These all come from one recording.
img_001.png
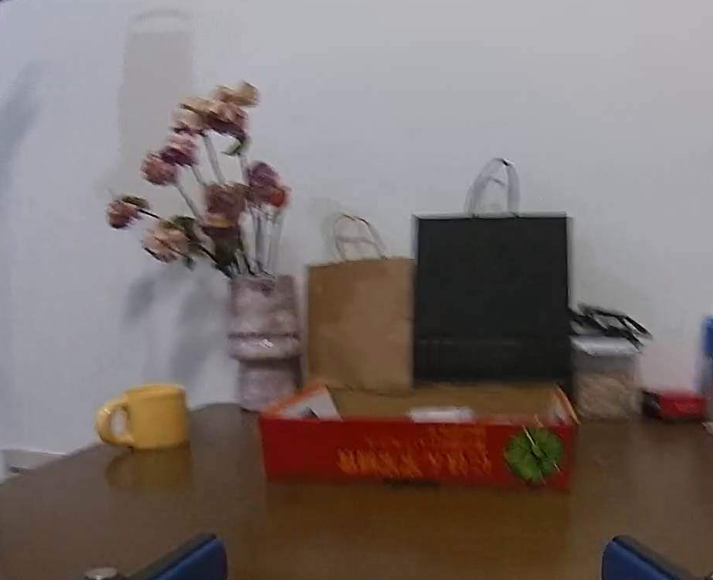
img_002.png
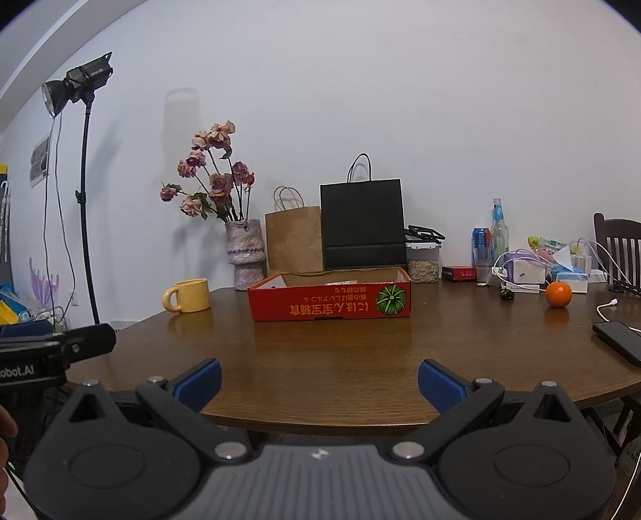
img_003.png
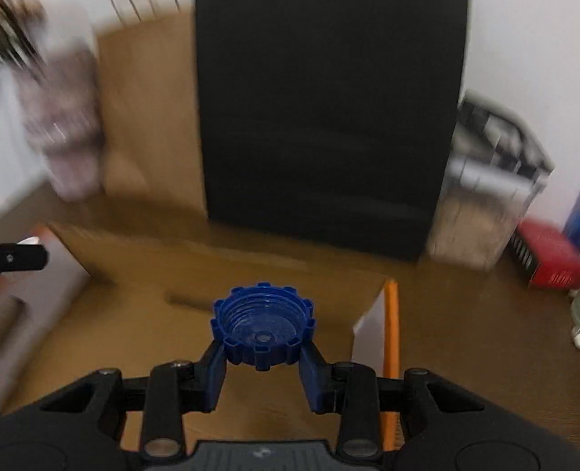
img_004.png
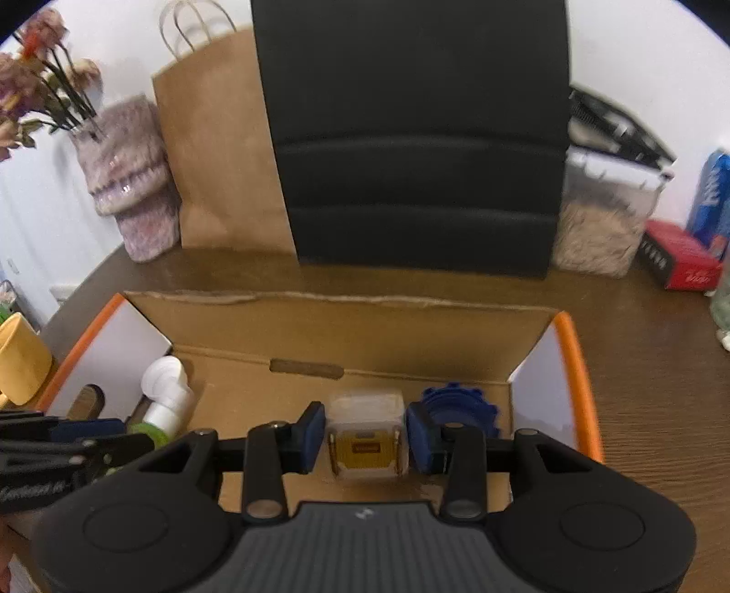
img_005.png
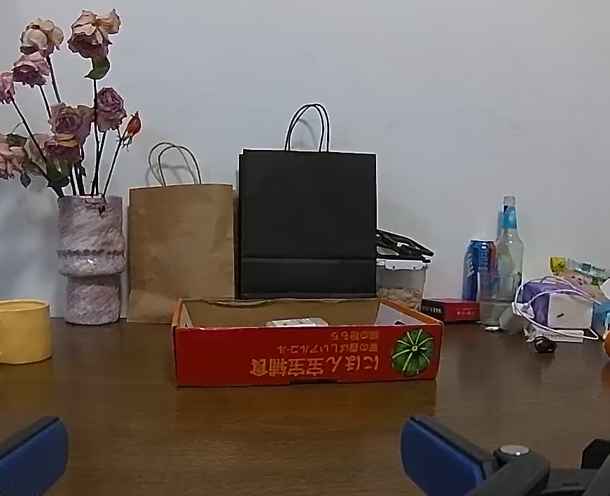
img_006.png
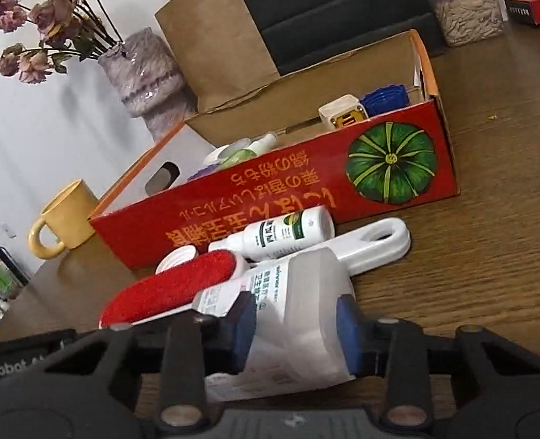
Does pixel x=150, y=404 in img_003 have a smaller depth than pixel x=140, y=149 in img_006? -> yes
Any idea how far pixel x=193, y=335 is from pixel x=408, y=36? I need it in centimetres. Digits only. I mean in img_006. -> 40.2
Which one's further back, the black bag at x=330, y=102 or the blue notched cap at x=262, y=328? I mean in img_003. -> black bag
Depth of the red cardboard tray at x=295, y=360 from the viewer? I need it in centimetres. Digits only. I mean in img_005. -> 59.8
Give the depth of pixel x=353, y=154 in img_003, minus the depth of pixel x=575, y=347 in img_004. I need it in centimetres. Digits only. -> 16.7
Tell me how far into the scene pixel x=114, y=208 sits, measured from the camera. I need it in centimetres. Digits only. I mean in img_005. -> 92.1
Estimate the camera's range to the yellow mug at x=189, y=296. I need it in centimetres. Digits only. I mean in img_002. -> 74.6
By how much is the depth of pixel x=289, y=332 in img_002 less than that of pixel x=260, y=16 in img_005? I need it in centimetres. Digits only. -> 50.3
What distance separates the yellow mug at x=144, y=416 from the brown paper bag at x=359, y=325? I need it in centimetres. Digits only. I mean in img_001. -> 41.1
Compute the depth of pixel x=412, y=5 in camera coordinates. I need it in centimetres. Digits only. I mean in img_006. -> 44.8
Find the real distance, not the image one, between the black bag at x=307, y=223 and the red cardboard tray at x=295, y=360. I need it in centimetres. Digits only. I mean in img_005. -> 40.8
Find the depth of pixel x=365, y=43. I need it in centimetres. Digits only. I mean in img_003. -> 25.0
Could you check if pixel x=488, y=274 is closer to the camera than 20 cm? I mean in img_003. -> no
